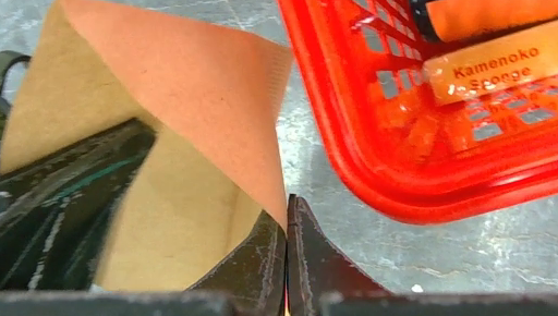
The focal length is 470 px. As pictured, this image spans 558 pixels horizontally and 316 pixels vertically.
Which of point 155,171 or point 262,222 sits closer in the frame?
point 262,222

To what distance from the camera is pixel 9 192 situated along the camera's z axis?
0.404 ft

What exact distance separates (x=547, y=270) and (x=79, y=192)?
0.315m

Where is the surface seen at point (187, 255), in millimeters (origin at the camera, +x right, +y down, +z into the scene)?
(-31, 34, 163)

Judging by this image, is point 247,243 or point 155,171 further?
point 155,171

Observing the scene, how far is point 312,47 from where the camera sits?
0.377 feet

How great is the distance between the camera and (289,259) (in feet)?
0.313

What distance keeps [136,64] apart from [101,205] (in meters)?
0.053

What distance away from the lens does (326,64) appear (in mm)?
114

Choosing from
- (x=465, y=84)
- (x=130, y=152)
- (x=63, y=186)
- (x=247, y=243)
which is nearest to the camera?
(x=247, y=243)

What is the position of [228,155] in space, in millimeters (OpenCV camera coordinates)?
(-13, -1, 121)

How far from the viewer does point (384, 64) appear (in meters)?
0.161

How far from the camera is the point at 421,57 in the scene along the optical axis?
0.287 meters

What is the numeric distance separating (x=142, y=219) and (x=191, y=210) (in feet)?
0.054

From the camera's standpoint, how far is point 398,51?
0.685 ft

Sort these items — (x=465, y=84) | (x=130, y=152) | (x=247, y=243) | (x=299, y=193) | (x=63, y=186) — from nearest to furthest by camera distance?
(x=247, y=243), (x=63, y=186), (x=130, y=152), (x=465, y=84), (x=299, y=193)

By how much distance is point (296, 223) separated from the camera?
0.380 feet

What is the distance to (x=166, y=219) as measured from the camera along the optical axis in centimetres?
16.1

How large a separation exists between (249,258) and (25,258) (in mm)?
72

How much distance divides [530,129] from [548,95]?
82 millimetres

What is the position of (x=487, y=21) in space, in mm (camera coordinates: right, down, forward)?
(113, -74, 248)

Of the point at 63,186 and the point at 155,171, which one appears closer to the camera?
the point at 63,186
